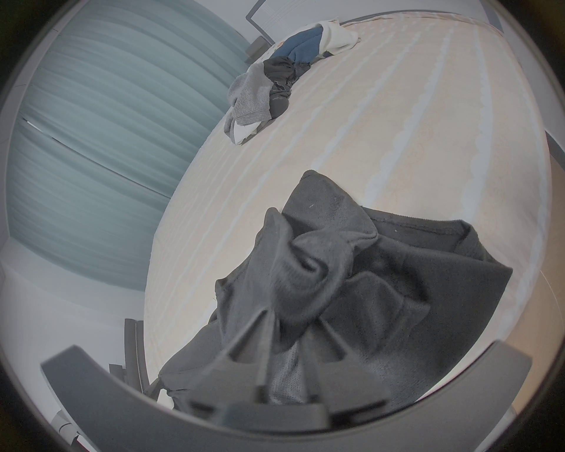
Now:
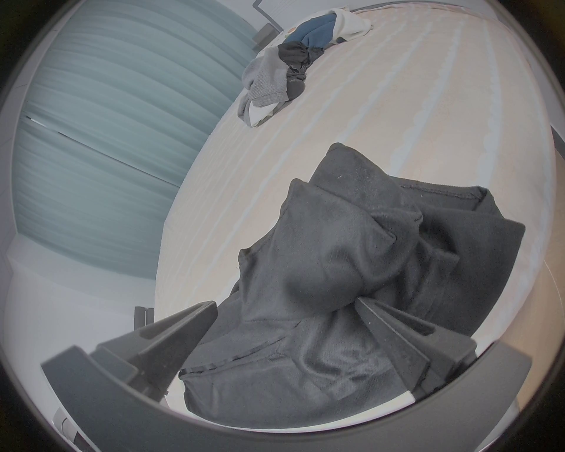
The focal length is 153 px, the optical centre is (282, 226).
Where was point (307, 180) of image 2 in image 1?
[281, 209]
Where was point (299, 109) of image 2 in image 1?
[280, 128]
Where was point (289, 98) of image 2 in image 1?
[272, 116]
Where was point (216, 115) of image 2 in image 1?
[207, 128]
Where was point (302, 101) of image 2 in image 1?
[284, 120]
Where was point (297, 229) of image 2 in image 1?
[266, 263]
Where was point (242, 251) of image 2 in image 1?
[218, 281]
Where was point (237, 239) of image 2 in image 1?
[217, 263]
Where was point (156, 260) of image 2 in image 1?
[147, 272]
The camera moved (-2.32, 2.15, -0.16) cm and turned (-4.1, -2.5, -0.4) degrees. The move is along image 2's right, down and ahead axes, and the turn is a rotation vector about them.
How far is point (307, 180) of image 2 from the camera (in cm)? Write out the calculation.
Match in image 1: (281, 209)
Lens distortion: small
Without the rotation = (281, 209) rotated by (4.1, 2.5, 0.4) degrees = (288, 198)
Parallax in x = 288 − 307 = -19 px
Pixels from centre = 288 − 282 = 6 px
Depth = (focal length × move right − pixels from centre × move ahead) ÷ parallax = (153 × (-2.32) − 6 × (-0.16)) ÷ (-19) = (-354.96 − (-0.96)) ÷ (-19) = -354 ÷ (-19) = 18.6 cm
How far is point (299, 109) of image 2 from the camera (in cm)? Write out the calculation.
Match in image 1: (280, 128)
Lens distortion: too large to triangulate
Depth ≈ 25.1 cm
